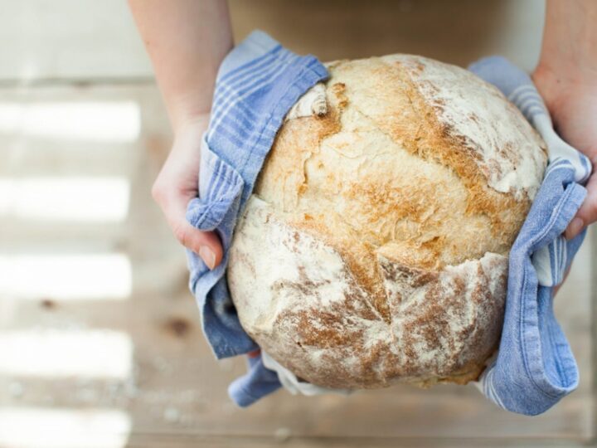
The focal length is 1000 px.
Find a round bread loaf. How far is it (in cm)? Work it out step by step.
Pixel: (386, 226)
Opposite edges: (314, 383), (461, 70)
Size in pixels = sqrt((461 - 314)**2 + (383 - 70)**2) = 346 px
True size ~ 24.0 cm
Distance = focal length * true size / size in pixels = 1000 * 24.0 / 346 = 69.4 cm
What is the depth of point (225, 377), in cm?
101.9
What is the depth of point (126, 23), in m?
1.02
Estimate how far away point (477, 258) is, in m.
0.69
